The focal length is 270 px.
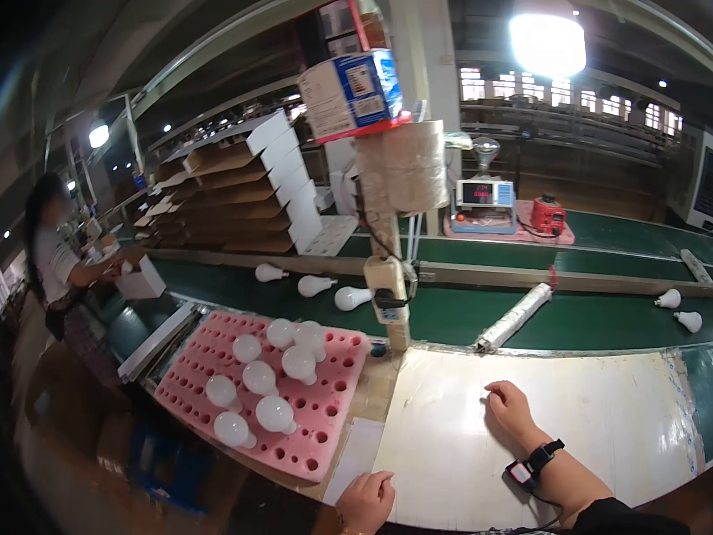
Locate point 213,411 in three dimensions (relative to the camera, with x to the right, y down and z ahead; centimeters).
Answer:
(-33.9, 32.3, 50.1)

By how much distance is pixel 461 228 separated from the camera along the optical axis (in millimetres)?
931

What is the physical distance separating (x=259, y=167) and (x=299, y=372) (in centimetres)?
61.2

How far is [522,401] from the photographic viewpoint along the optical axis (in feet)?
1.255

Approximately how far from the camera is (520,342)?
570mm

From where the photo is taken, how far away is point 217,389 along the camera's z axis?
45.4cm

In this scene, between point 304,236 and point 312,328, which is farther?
point 304,236

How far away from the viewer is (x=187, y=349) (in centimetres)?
68.7

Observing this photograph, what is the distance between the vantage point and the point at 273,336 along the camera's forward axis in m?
0.574

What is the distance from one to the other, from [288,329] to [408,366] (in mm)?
273

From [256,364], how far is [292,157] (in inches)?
27.31

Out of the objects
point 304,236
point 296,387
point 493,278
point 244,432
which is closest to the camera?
point 244,432

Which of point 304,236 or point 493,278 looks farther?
point 304,236

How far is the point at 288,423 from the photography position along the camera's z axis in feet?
1.375

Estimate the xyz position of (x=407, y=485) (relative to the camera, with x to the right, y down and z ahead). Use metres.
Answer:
(0.076, 0.381, 0.361)

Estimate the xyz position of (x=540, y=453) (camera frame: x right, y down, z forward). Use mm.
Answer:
(286, 307, 291)

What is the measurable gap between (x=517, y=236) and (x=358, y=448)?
2.858 feet

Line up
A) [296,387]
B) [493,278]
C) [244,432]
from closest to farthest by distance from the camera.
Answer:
[244,432] → [296,387] → [493,278]

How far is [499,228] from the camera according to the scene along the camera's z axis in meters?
0.904

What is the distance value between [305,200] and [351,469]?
0.857 meters

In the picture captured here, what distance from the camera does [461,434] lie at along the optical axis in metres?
0.418

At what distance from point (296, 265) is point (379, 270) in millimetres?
614
